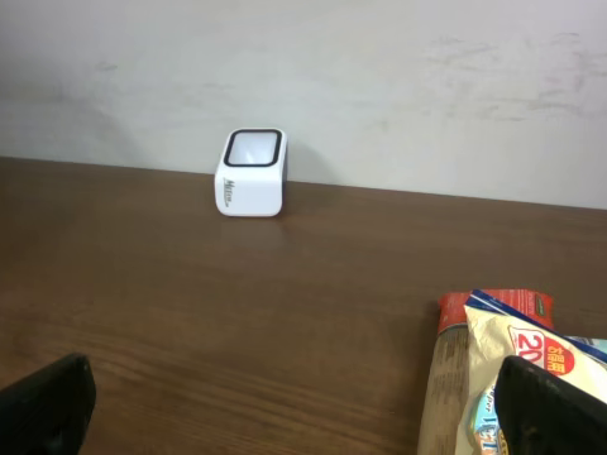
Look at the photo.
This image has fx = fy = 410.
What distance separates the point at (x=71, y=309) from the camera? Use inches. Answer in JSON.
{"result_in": 15.6}
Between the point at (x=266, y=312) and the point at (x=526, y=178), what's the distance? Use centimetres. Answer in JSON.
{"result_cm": 42.2}
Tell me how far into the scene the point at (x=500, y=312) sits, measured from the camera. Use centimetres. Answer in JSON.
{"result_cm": 25.3}
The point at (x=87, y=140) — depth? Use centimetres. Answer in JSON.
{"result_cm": 75.6}
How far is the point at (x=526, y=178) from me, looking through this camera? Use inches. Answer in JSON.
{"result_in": 22.8}
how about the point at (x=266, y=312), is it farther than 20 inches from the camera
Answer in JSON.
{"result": false}
